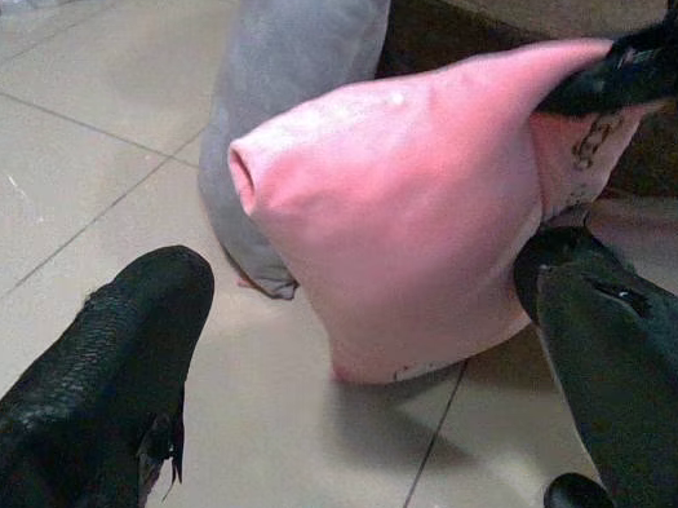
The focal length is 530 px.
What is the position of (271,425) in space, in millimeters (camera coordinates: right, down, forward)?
(-74, 191, 593)

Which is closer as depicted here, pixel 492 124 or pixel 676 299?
pixel 676 299

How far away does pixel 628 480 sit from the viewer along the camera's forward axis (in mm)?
76

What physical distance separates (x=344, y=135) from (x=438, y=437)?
409 mm

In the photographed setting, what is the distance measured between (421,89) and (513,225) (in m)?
0.12

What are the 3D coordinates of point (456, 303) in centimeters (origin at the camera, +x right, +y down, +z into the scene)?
(8.9, 3.7, 40.3)

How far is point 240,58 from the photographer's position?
56.7 centimetres

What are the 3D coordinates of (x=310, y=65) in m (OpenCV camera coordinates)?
(-0.027, -0.182, 0.501)

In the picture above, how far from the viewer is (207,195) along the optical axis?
70.0 centimetres

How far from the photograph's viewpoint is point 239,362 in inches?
25.30

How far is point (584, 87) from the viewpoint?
0.27 metres

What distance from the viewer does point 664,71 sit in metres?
0.25

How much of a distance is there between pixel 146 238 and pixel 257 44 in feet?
1.20

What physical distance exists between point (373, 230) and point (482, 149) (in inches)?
3.18

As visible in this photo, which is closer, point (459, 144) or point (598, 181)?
point (459, 144)

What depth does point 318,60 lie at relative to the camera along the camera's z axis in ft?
1.62

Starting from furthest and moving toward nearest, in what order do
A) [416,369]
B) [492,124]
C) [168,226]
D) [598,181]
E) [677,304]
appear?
1. [168,226]
2. [416,369]
3. [598,181]
4. [492,124]
5. [677,304]

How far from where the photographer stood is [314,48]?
49.2 cm

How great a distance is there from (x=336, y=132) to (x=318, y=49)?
216 millimetres

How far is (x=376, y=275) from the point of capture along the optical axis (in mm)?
358

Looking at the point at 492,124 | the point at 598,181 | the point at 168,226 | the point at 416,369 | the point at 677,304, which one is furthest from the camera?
the point at 168,226

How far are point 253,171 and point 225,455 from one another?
1.236ft

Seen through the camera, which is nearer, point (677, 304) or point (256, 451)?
point (677, 304)
